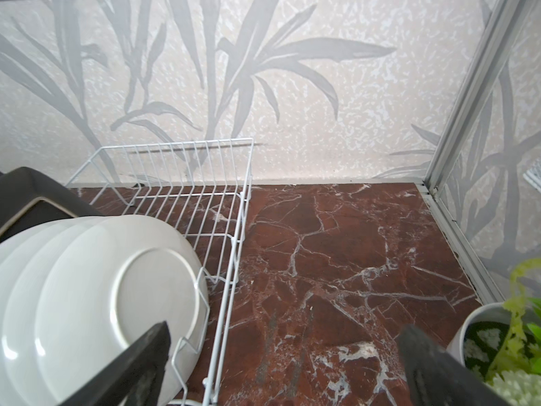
the plate @ (18, 342) lateral side relative to the gripper ... left
remaining TCP advance to the plate @ (18, 342) ... 2.0 inches
Up or down in image to aim the jaws at the plate @ (18, 342) ... down
